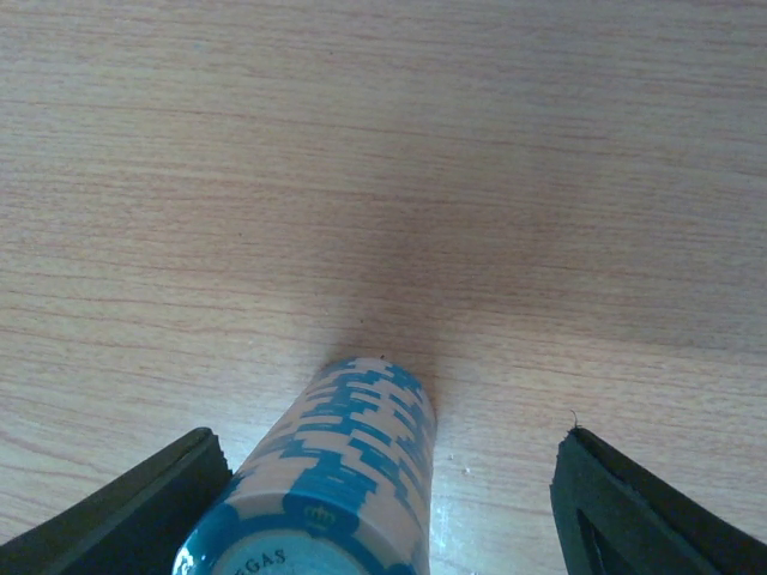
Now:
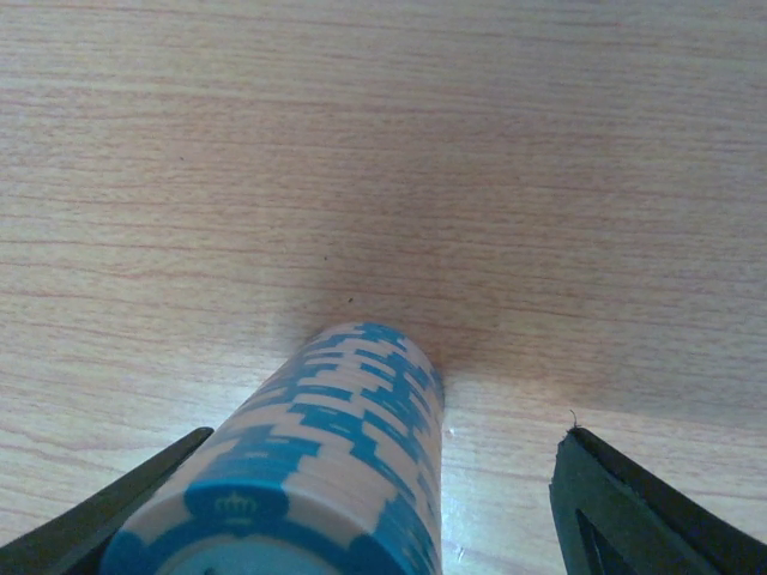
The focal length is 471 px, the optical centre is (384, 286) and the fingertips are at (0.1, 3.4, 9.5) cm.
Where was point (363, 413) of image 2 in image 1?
[398, 460]
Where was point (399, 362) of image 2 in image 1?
[418, 414]
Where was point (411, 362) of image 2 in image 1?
[425, 414]
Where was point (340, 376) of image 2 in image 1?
[382, 420]
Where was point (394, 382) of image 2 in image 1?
[415, 434]
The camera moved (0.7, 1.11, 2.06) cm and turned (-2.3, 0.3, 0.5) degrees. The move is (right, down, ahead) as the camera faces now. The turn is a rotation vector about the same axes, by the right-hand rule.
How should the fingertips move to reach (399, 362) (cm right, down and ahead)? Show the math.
Same point in image 1: (418, 414)
Lens distortion: small
Corrected for the turn = (418, 414) rotated by (2.3, -0.3, -0.5) degrees = (416, 394)
Shift in y = 394 - 362 = 32 px
Pixels from centre = 394 - 286 = 108 px
Depth = (focal length × move down - pixels from centre × move ahead) / shift = (471 × 1.11 - 108 × 2.06) / 32 = (522.81 - 222.48) / 32 = 300.33 / 32 = 9.4 cm
Right of the camera = (x - centre x) × depth / focal length = (399 - 384) × 9.4 / 471 = 0.3 cm
Down from the camera = (y - centre y) × depth / focal length = (362 - 286) × 9.4 / 471 = 1.5 cm
Offset = (right, down, depth) - fingertips = (0.3, 1.5, 9.4) - (0.1, 3.4, 9.5) = (0.2, -1.9, -0.1) cm
Would closing now pinch that exact spot? maybe
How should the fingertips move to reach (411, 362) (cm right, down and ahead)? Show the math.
Same point in image 1: (425, 414)
Lens distortion: small
Corrected for the turn = (425, 414) rotated by (2.3, -0.3, -0.5) degrees = (423, 394)
Shift in y = 394 - 362 = 32 px
Pixels from centre = 394 - 286 = 108 px
Depth = (focal length × move down - pixels from centre × move ahead) / shift = (471 × 1.11 - 108 × 2.06) / 32 = (522.81 - 222.48) / 32 = 300.33 / 32 = 9.4 cm
Right of the camera = (x - centre x) × depth / focal length = (411 - 384) × 9.4 / 471 = 0.5 cm
Down from the camera = (y - centre y) × depth / focal length = (362 - 286) × 9.4 / 471 = 1.5 cm
Offset = (right, down, depth) - fingertips = (0.5, 1.5, 9.4) - (0.1, 3.4, 9.5) = (0.4, -1.9, -0.1) cm
Would closing now pinch that exact spot? maybe
